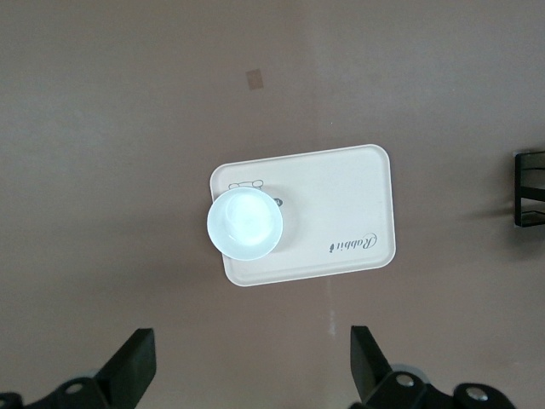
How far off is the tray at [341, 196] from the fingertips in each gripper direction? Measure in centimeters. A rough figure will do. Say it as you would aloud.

Twelve centimetres right / five centimetres up / forty-two centimetres forward.

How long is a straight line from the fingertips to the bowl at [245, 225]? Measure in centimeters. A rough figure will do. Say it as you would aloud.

Forty centimetres.

